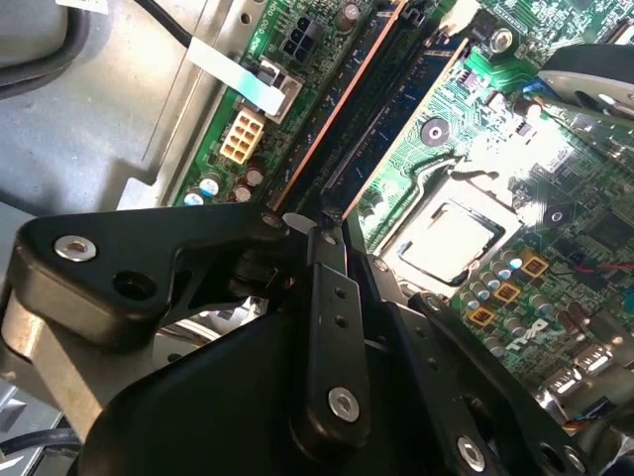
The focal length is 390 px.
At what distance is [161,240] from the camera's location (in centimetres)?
8.3

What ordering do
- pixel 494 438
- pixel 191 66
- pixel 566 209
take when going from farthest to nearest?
pixel 566 209 → pixel 191 66 → pixel 494 438

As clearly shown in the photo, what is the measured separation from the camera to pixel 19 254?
0.064 meters

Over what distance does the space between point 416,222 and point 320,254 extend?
0.253 feet

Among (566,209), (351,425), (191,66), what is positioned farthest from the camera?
(566,209)

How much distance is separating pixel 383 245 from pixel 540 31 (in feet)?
0.340

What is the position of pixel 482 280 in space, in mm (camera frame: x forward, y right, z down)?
(195, 84, 21)

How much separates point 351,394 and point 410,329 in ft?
0.103

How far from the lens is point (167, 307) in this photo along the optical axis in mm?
70

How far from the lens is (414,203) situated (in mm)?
174

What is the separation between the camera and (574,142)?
0.166m

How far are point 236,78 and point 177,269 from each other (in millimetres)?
78

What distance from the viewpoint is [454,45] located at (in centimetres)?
12.2

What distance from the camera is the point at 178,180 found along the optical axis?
178 mm

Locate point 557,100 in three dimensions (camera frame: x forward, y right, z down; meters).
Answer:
(0.138, 0.086, -0.048)

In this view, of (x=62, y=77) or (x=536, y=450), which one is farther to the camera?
(x=62, y=77)

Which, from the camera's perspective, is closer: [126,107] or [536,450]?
[536,450]

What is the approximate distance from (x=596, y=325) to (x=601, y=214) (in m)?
0.073

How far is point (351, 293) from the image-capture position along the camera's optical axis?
96 mm

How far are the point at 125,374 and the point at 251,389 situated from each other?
2.1 cm

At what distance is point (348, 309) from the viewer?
0.088 meters

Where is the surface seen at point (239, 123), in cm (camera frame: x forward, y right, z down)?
(14.6, -2.9, -4.2)

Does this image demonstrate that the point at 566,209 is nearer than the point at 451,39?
No
